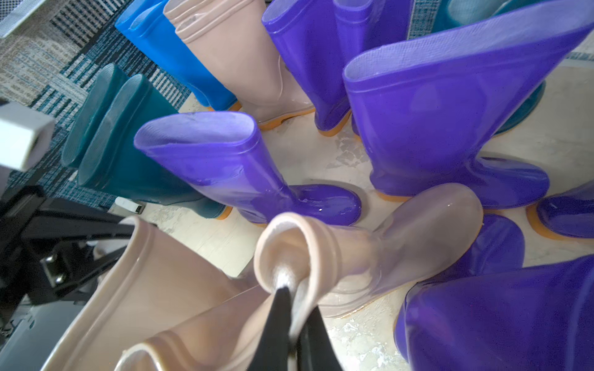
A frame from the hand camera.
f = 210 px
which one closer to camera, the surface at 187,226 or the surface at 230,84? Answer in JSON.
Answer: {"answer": "surface at 230,84"}
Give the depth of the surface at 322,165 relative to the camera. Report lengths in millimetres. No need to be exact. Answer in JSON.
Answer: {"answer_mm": 476}
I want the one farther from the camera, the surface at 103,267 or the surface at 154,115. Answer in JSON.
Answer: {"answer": "surface at 154,115"}
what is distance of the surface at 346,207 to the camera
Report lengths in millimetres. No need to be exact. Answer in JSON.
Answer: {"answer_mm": 376}
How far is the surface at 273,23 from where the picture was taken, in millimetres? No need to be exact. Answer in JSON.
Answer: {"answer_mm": 265}
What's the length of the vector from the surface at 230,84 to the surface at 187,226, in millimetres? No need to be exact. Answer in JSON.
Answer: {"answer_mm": 333}
